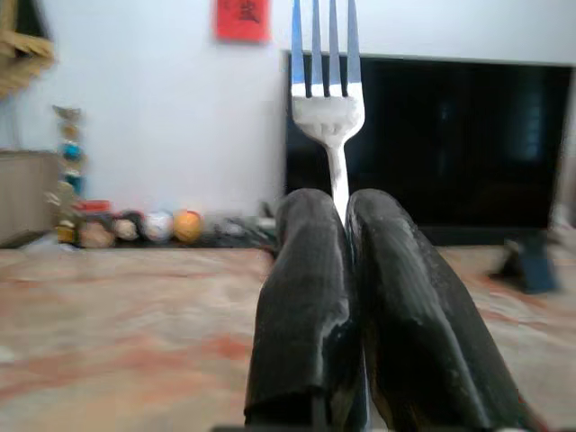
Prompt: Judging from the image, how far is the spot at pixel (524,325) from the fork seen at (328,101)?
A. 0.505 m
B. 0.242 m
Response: A

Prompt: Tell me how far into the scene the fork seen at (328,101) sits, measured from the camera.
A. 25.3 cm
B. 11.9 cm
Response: B

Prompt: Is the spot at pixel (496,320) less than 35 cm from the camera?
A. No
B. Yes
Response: A

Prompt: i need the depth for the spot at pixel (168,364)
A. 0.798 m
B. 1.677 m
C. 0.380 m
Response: C

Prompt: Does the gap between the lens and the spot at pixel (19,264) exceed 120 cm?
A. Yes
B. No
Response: B

